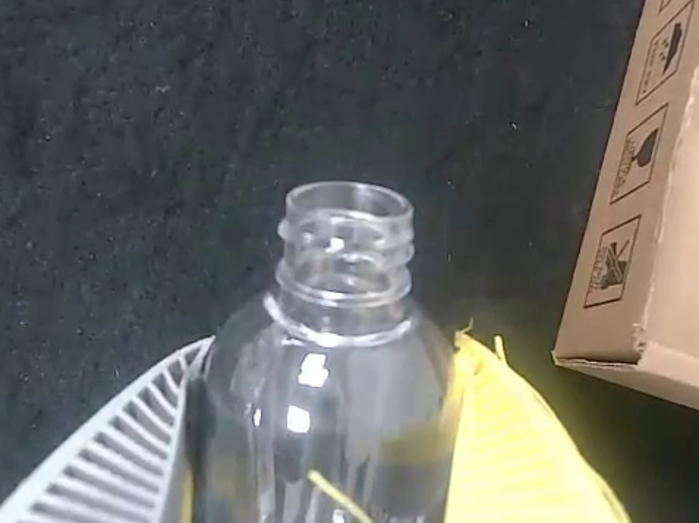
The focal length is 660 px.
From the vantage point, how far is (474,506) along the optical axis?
0.297 ft

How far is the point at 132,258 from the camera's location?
7.57 inches

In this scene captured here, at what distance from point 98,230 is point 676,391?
160 millimetres

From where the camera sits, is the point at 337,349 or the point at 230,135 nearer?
the point at 337,349

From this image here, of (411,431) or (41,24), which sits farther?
(41,24)

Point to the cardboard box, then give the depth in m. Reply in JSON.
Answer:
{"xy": [629, 254], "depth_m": 0.169}

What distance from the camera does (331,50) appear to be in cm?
20.7

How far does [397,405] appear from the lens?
103 mm

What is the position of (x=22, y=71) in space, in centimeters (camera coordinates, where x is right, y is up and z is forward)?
(-9.8, 5.7, 19.8)

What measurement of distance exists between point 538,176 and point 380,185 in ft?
0.158

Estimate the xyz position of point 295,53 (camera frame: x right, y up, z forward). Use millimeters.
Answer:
(-17, 64, 206)

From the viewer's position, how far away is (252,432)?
0.103m

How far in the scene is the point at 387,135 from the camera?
0.204 m

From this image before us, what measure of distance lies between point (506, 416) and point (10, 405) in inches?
5.64

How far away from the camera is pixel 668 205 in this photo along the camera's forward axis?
6.27 inches

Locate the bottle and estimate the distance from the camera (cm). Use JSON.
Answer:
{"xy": [333, 421], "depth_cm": 10.1}

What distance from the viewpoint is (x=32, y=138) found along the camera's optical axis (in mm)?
195

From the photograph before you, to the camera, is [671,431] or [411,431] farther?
[671,431]

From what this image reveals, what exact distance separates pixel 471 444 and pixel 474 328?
0.097 metres
